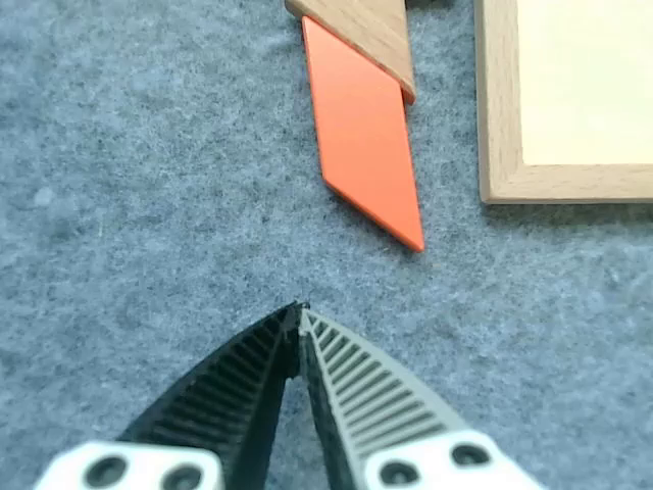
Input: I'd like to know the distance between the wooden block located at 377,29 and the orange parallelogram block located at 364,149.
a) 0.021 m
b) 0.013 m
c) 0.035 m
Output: c
